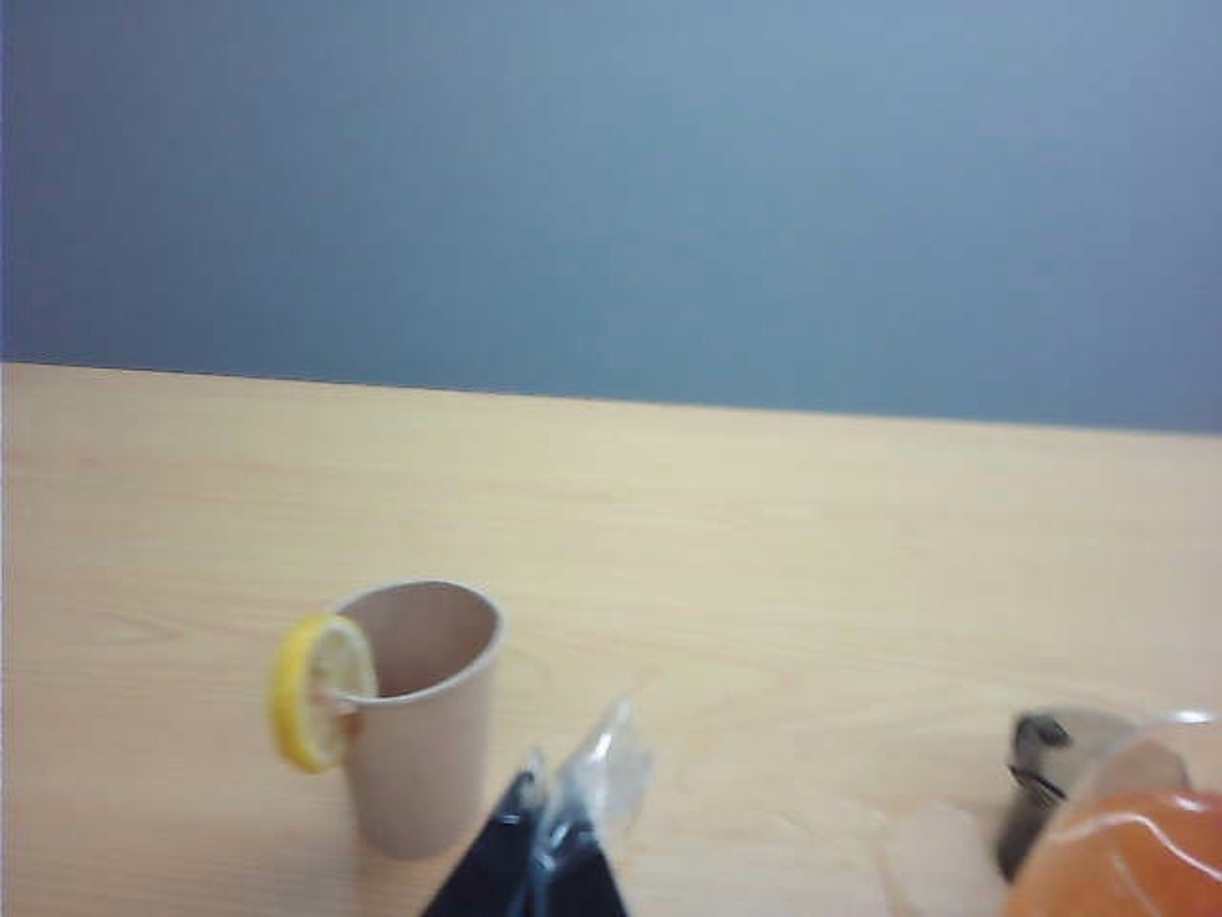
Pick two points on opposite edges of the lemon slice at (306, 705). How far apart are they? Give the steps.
Actual span ≈ 5.4 cm
Edge pixels: (280, 756), (353, 620)
Span in the image = √((353 − 280)² + (756 − 620)²) = 154 px
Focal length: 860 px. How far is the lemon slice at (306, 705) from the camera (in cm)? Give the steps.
Distance from the camera = focal length × actual span ÷ span in the image = 860 × 5.4 ÷ 154 = 30.2 cm
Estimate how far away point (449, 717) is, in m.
0.323
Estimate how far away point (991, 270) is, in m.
0.715
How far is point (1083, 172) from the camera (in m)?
0.677
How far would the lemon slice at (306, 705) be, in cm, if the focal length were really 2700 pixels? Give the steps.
Distance from the camera = focal length × actual span ÷ span in the image = 2700 × 5.4 ÷ 154 = 94.7 cm
